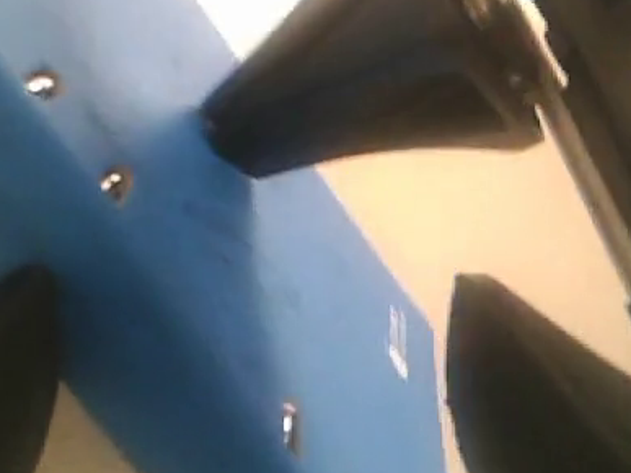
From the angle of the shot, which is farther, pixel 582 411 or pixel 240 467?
pixel 240 467

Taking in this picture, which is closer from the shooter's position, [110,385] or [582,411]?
[582,411]

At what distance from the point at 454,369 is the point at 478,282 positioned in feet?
0.046

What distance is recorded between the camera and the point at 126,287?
11.6 centimetres

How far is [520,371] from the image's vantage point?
0.098m

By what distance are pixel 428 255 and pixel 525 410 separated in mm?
215

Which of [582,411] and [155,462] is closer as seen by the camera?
[582,411]

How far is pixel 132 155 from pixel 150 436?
0.142ft

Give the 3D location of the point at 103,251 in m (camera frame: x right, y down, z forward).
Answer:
(-0.030, 0.002, 0.114)

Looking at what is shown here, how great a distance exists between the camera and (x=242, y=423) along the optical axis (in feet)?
0.400

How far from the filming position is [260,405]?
0.124m

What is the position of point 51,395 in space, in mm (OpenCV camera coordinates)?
(-36, 21, 110)

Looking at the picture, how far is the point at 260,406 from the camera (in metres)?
0.124

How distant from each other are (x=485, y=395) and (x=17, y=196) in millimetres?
69

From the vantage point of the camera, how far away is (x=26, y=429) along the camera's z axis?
10.1 cm

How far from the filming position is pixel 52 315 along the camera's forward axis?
108 millimetres

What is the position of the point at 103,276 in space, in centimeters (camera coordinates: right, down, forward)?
(-3.0, 0.6, 11.5)

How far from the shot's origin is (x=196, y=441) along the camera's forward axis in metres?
0.122

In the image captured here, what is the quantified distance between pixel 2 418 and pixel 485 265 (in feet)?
0.874

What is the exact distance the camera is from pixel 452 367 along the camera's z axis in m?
0.123
